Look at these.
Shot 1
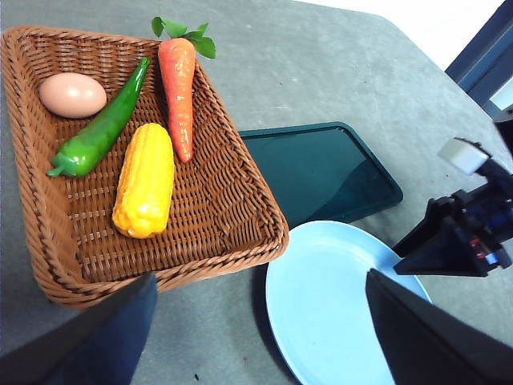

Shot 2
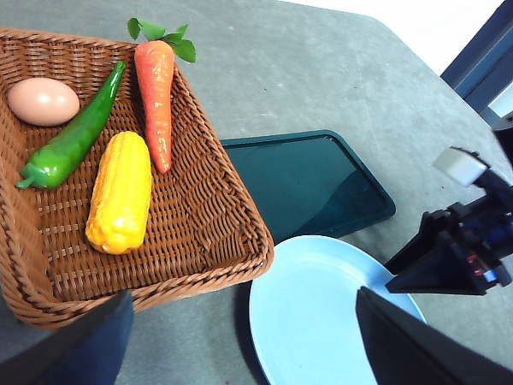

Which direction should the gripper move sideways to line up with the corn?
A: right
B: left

B

